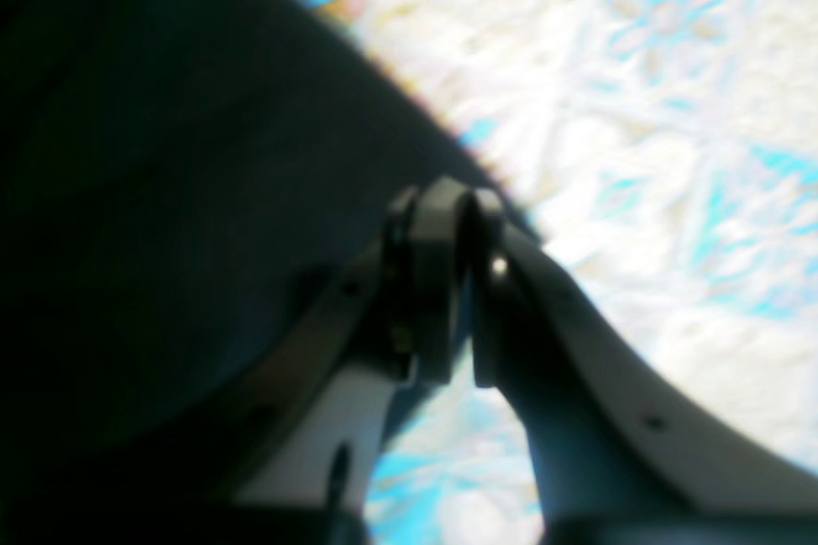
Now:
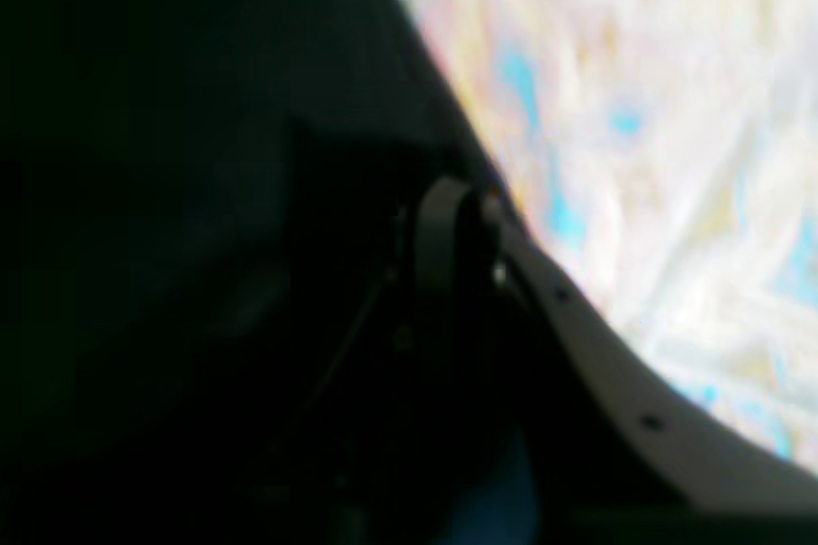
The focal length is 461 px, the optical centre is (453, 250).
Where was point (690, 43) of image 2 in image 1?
[479, 118]
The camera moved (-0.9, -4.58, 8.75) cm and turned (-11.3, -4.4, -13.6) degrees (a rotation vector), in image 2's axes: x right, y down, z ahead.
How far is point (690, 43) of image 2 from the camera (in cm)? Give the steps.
In image 1: (479, 118)
Lens distortion: small
With the camera's turn undone = (479, 118) rotated by (11.3, 4.4, 13.6) degrees = (563, 27)
Parallax in x = 563 - 690 = -127 px
Pixels from centre = 563 - 453 = 110 px
Depth = (focal length * move right - pixels from centre * move ahead) / parallax = (461 * (-0.9) - 110 * 8.75) / (-127) = (-414.9 - 962.5) / (-127) = -1377.4 / (-127) = 10.8 cm
